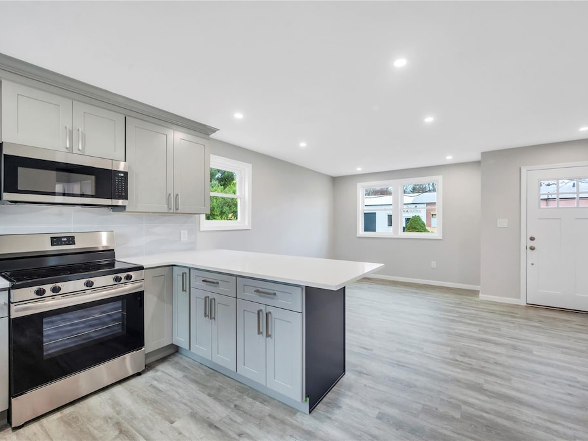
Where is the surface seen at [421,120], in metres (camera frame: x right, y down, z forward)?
(1.45, -1.13, 3.11)

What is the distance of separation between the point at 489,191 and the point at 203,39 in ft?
15.1

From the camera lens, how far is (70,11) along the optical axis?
1674mm

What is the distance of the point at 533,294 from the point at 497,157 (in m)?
2.17

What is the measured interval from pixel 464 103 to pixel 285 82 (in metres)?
1.75

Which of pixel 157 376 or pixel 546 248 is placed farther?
pixel 546 248

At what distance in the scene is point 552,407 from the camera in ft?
6.26

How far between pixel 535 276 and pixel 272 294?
14.1ft

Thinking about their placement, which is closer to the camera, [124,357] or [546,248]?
[124,357]

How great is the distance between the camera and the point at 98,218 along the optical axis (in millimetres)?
2777

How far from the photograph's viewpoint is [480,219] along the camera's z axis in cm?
469

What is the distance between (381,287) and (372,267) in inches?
137

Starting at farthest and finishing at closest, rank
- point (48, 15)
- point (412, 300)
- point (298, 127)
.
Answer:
point (412, 300) → point (298, 127) → point (48, 15)

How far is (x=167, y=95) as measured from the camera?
2.65 metres

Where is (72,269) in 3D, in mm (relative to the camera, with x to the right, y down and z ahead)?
(-1735, 389, 2327)

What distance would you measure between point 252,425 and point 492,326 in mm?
3104

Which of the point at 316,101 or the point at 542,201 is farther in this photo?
the point at 542,201

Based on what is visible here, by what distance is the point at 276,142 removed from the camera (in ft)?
13.2

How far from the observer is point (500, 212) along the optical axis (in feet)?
14.1

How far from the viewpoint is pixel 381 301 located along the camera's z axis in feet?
14.6

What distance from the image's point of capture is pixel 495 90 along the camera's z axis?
7.83ft

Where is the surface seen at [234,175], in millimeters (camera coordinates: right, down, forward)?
(-896, -696, 4397)

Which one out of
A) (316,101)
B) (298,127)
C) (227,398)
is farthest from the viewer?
(298,127)
